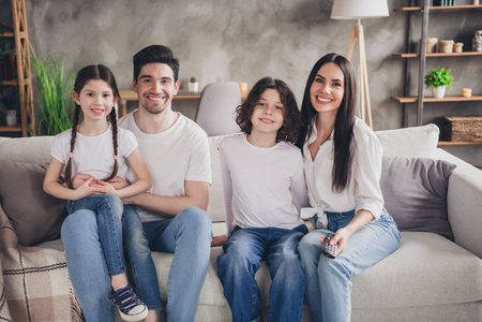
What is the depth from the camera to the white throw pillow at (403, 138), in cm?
235.2
